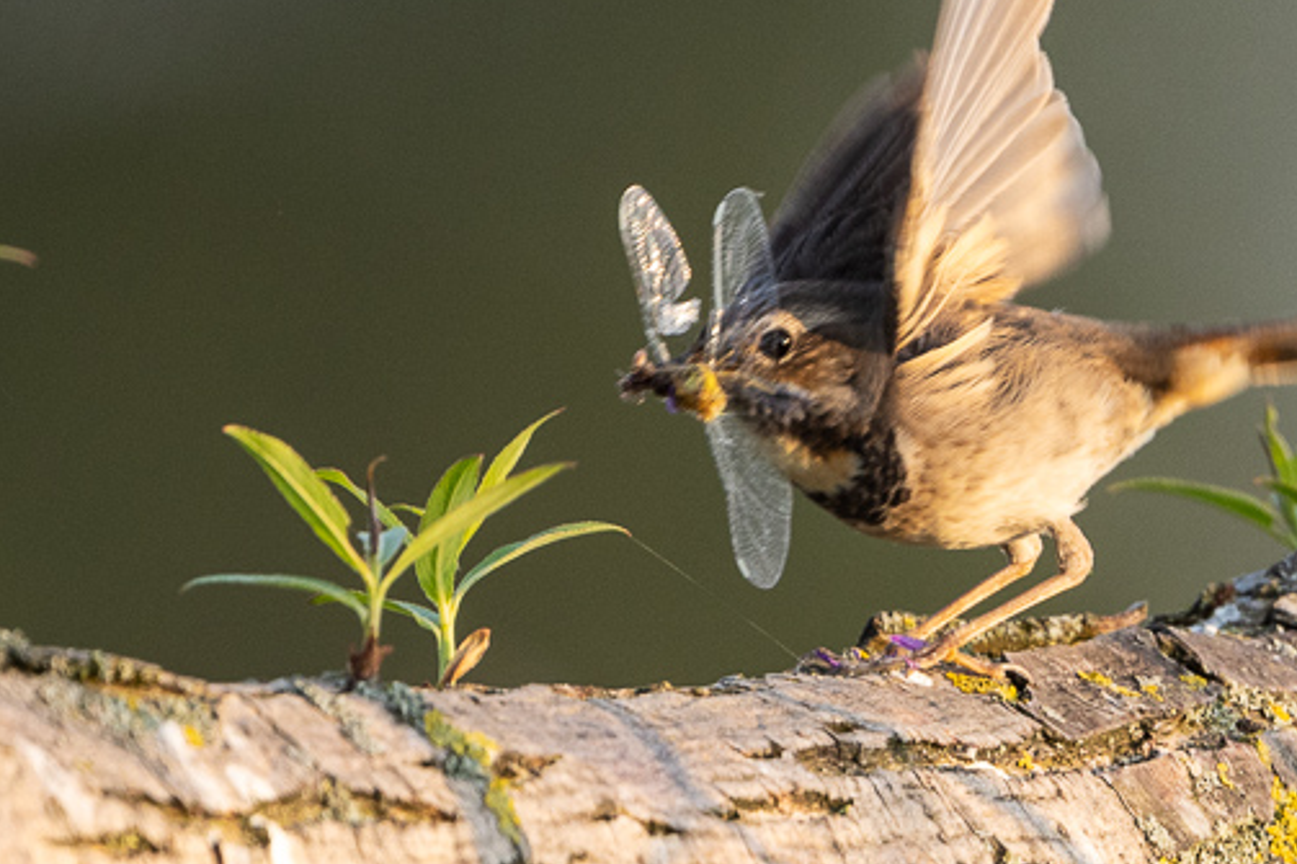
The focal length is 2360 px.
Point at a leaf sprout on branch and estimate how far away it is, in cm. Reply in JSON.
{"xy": [400, 545], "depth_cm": 33.0}
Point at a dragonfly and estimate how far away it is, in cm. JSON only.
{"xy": [692, 370], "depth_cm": 37.6}
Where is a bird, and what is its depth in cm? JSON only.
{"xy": [934, 313], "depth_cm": 39.1}
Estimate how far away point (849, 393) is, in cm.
38.5
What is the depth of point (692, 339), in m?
0.392
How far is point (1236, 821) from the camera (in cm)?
31.8
